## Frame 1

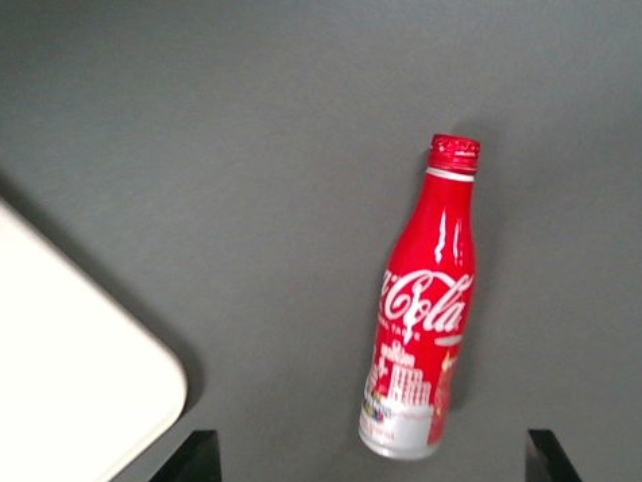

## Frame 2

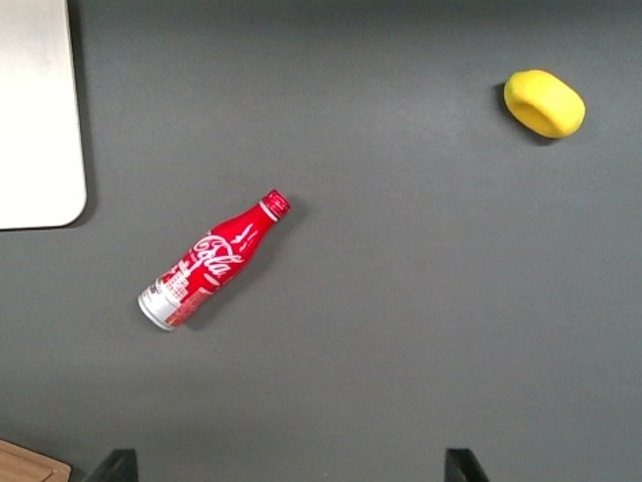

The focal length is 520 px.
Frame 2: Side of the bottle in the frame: left.
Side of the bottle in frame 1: right.
